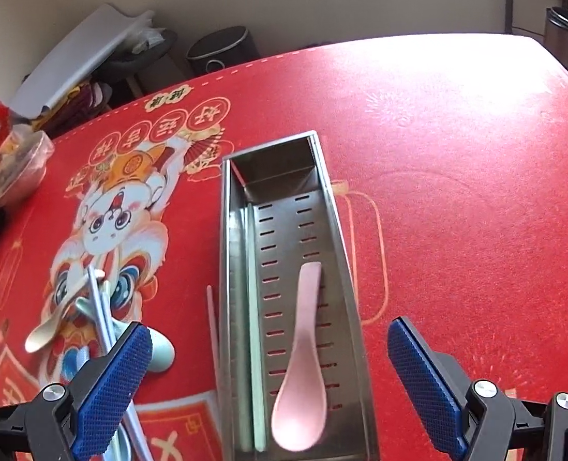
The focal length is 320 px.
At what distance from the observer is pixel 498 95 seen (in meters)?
0.32

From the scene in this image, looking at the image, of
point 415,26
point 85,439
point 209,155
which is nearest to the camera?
point 85,439

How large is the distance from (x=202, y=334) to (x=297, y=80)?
1.200ft

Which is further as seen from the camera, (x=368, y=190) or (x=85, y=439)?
(x=368, y=190)

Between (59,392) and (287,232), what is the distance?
0.788ft

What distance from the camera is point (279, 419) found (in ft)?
0.66

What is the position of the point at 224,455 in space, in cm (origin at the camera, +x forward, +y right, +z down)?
(16.2, -3.5, 14.2)

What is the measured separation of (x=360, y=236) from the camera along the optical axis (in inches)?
10.66

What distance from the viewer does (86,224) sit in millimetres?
394

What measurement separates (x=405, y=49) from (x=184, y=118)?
366mm

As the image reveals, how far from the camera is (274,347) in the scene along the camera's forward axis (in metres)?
0.24

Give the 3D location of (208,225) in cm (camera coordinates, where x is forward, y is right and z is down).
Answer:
(32.5, -7.8, -0.5)

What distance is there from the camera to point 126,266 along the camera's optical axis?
32.7 centimetres

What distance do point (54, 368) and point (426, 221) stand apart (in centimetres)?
42.5

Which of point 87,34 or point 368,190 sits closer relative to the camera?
point 368,190

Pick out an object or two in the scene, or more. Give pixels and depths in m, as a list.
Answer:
- steel utensil tray (339, 256): 0.220 m
- pink spoon (301, 395): 0.208 m

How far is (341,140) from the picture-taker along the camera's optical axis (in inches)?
13.38

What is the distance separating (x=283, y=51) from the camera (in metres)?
1.14
